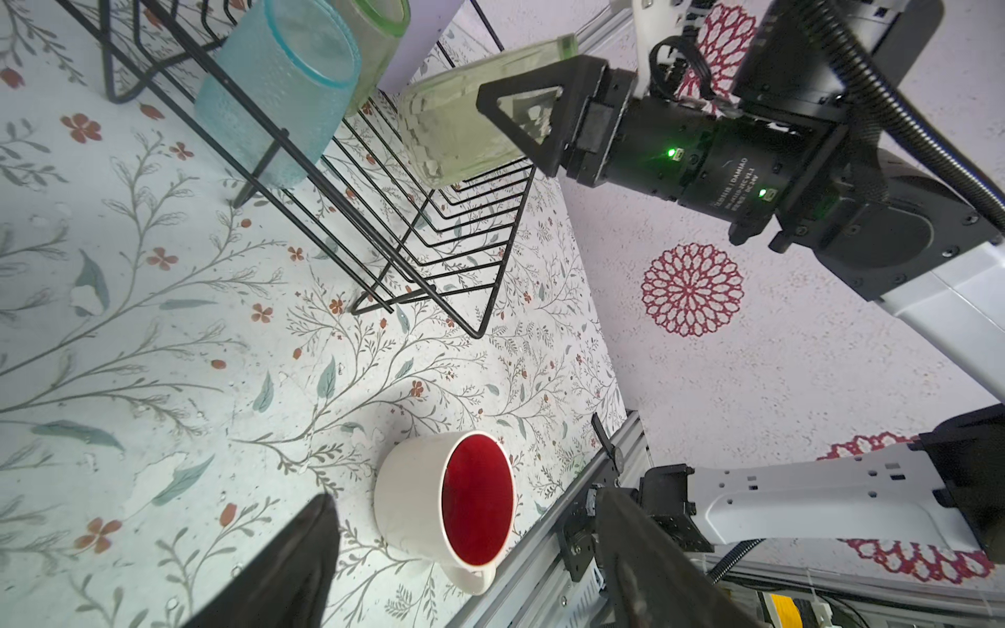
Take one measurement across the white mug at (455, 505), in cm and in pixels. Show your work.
Real size ≈ 11.0 cm
Edges: (377, 478), (511, 525)
Apparent size = sqrt((511 - 377)^2 + (525 - 478)^2) = 142 px
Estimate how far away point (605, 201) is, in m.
0.771
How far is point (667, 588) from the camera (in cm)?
6.5
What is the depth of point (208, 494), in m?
0.206
